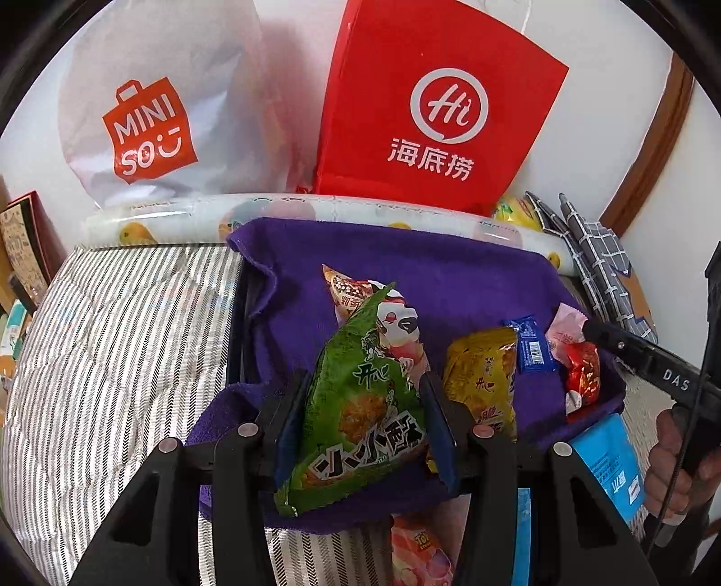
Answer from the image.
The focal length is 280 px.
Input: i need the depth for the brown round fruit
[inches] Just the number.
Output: Not visible
Input: Which of pixel (180, 258) and pixel (208, 402) is at the greater distance from the camera?
Output: pixel (180, 258)
Input: Need depth of the green snack packet from the camera. [inches] Just the number.
Output: 3.5
